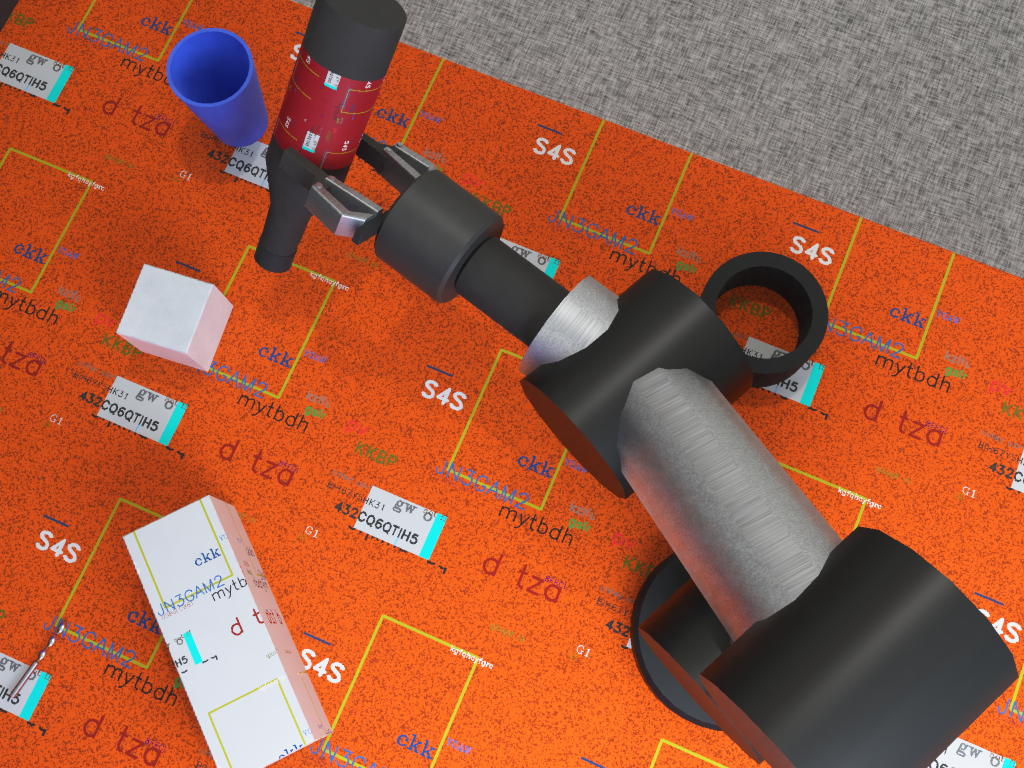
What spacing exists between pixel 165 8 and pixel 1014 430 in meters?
0.82

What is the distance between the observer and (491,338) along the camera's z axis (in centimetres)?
91.7

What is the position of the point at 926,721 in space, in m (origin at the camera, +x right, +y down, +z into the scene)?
(0.199, 0.162, 0.528)

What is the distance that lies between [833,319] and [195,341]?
20.44 inches

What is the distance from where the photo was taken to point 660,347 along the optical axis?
71.1cm

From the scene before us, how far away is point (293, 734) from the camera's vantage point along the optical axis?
0.78 meters

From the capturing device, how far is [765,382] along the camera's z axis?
2.903 feet

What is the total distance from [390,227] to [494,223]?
0.07 m

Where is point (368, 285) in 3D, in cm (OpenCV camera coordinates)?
(-12.1, -8.3, 93.0)

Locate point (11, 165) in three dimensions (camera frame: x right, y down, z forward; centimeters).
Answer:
(-43.8, -19.1, 96.4)

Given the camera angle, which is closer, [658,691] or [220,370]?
[658,691]

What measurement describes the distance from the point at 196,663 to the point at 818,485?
496 millimetres

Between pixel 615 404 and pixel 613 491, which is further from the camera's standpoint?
pixel 613 491

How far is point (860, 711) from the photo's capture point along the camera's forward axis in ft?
1.72

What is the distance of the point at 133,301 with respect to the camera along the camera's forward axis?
869mm

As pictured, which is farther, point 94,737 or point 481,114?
point 481,114

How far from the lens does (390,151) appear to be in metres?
0.81

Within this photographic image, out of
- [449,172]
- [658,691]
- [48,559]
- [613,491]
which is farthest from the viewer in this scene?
[449,172]

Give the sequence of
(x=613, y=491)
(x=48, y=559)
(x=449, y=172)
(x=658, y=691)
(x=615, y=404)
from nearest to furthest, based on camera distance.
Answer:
(x=615, y=404), (x=613, y=491), (x=658, y=691), (x=48, y=559), (x=449, y=172)

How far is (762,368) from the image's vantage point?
0.86 m

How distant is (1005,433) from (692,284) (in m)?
0.28

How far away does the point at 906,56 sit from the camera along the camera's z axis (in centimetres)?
169.9

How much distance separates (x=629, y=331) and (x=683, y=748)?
0.34m
